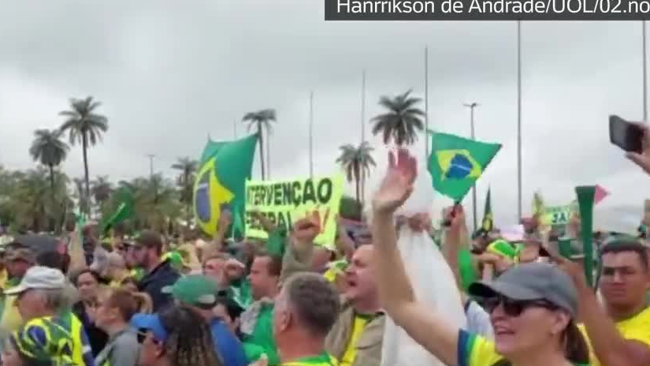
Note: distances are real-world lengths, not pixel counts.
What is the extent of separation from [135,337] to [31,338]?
128 centimetres

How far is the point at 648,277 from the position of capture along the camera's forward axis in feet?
15.8

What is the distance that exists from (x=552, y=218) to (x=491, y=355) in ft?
74.1

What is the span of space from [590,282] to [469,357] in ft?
2.88

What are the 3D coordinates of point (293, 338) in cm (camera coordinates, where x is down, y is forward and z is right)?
(56, 401, -11)

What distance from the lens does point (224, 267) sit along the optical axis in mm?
8934

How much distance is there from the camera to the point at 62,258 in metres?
11.7

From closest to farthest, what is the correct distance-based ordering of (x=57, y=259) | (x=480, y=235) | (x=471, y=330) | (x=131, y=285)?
(x=471, y=330) < (x=131, y=285) < (x=57, y=259) < (x=480, y=235)

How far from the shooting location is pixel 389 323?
14.4 ft

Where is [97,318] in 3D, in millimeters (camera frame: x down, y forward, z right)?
(852, 6920, -1435)

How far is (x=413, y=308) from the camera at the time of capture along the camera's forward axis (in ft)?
13.0

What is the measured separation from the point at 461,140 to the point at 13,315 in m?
5.33

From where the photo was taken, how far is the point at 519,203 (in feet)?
137

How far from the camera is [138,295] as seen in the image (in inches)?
262

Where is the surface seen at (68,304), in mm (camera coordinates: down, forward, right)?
(643, 5827, -1361)

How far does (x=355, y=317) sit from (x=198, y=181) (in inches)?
333

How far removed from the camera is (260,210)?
14.0 meters

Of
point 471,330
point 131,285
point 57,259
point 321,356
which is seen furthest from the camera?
point 57,259

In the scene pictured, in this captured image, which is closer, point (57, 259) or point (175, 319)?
point (175, 319)

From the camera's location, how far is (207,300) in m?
5.96

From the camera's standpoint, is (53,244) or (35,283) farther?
(53,244)

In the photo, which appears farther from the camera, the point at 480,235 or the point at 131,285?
the point at 480,235

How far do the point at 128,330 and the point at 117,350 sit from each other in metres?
0.18
